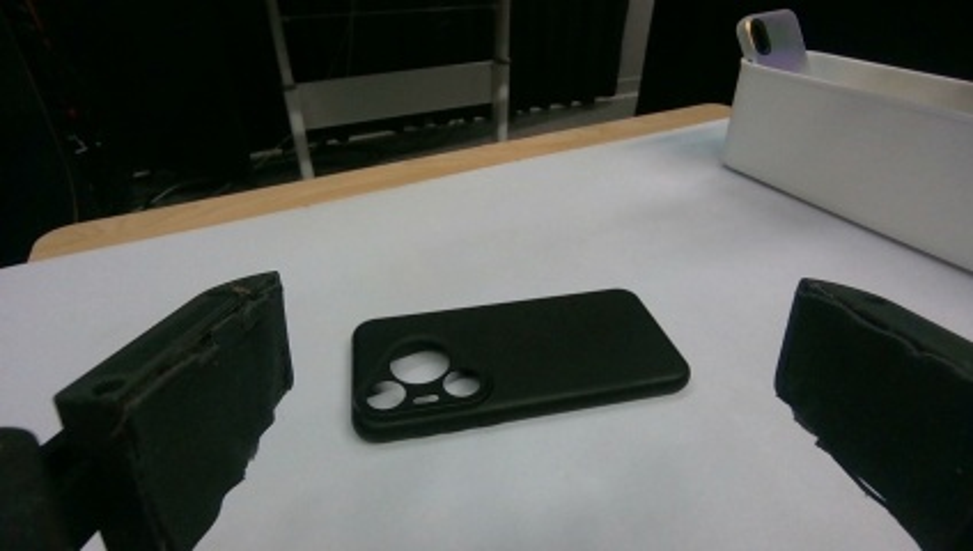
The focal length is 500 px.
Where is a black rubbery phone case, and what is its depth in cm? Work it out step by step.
Position in the image: (577, 350)
Endpoints: (353, 383), (670, 343)
Apparent span = √((670 - 353)² + (383 - 343)²) = 320 px
Real span ≈ 16.1 cm
Depth = focal length × real span / apparent span = 500 × 16.1 / 320 = 25.2 cm
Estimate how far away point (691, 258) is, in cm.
34.5
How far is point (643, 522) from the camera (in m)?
0.192
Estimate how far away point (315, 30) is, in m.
1.677
